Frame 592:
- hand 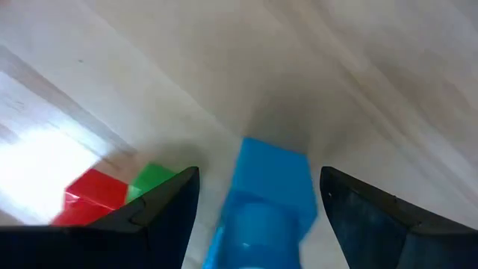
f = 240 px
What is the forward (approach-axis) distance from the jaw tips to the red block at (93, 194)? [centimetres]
About 0.9cm.
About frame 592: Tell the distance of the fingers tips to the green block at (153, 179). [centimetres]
5.4cm away.
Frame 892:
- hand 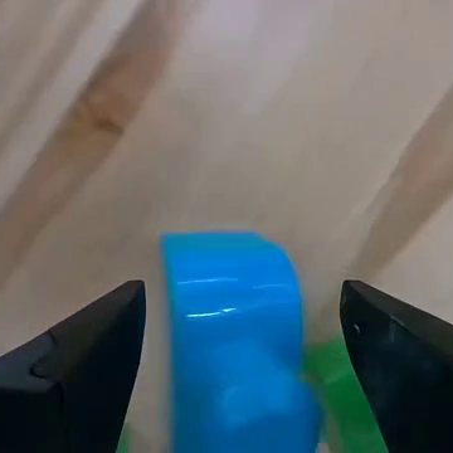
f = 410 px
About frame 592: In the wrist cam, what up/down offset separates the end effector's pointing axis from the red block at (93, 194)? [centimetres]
Estimate: 1.5cm down.
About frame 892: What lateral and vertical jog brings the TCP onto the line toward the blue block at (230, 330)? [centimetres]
0.5cm left and 0.1cm down, then it's aligned.
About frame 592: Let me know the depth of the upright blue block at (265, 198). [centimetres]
Maybe 8.4cm.
